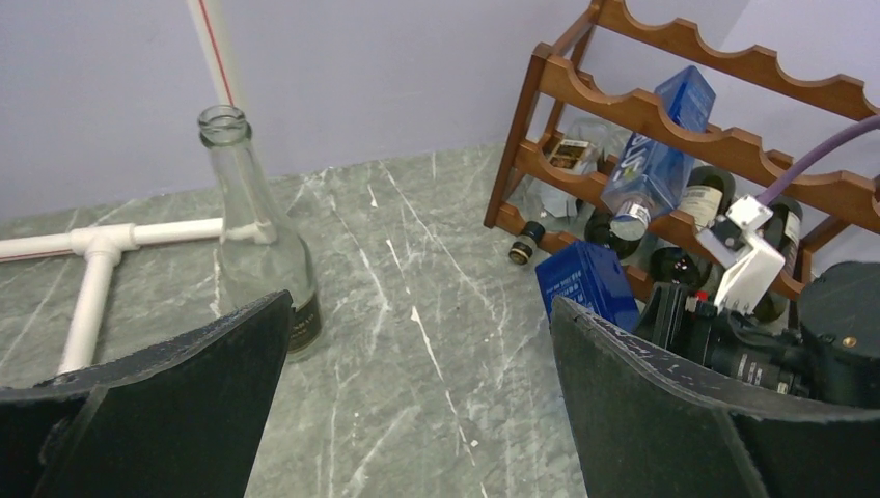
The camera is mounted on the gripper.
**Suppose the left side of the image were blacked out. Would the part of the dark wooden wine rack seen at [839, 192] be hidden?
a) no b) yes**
a) no

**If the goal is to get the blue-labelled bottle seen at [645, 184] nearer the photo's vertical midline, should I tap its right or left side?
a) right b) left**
a) right

